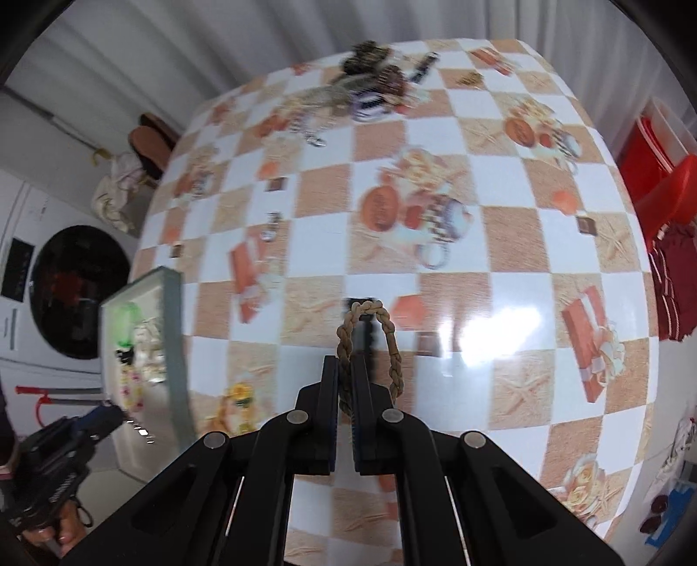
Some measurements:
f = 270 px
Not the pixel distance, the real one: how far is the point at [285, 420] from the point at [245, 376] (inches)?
8.1 in
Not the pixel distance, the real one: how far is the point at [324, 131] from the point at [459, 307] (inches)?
10.6 in
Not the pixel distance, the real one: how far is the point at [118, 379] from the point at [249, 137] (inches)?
18.0 in
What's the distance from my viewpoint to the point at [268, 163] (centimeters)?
31.6 cm
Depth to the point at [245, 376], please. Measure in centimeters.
25.6 cm
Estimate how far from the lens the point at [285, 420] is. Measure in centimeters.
7.2 cm
